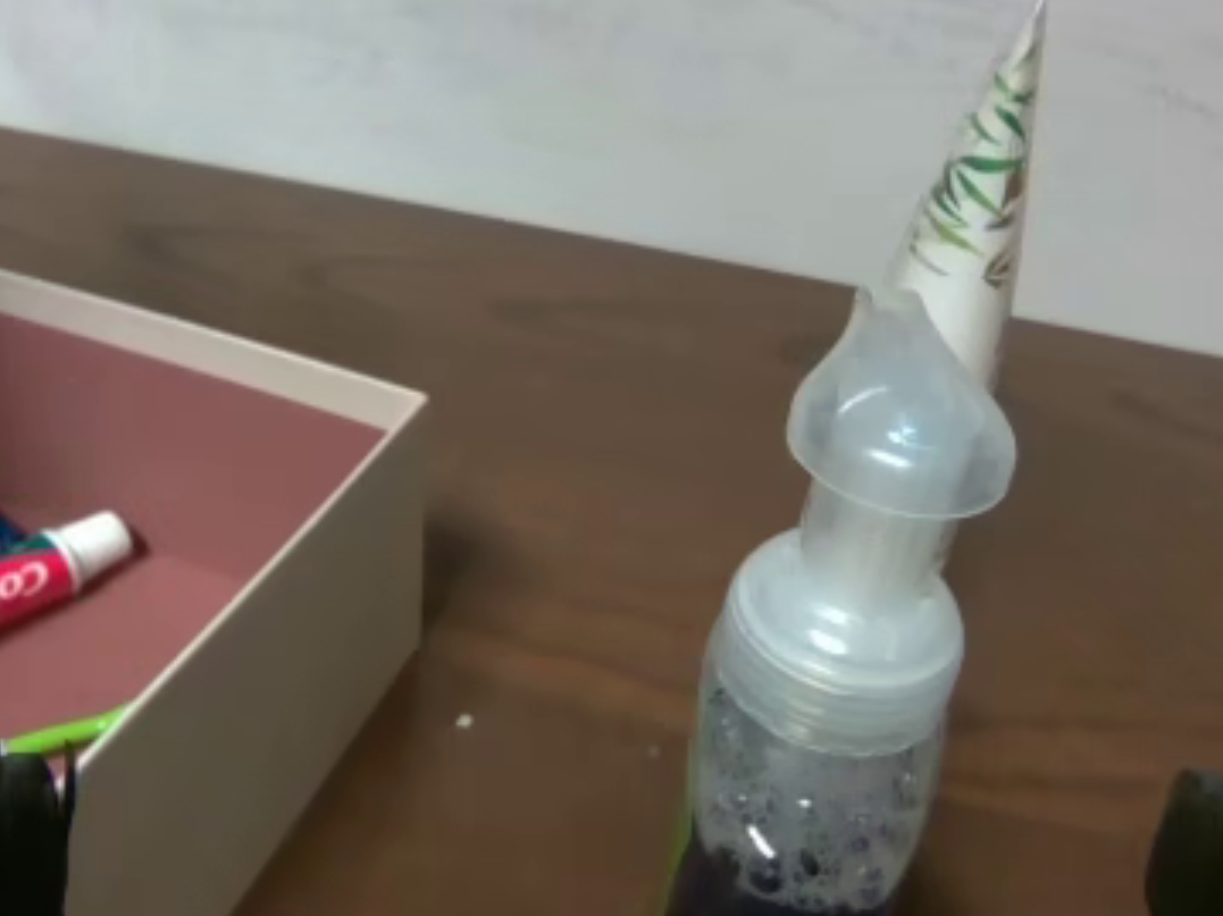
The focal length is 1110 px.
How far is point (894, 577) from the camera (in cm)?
16.7
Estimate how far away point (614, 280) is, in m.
0.577
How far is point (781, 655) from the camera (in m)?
0.172
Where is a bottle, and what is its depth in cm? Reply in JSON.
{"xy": [836, 638], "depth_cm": 17.0}
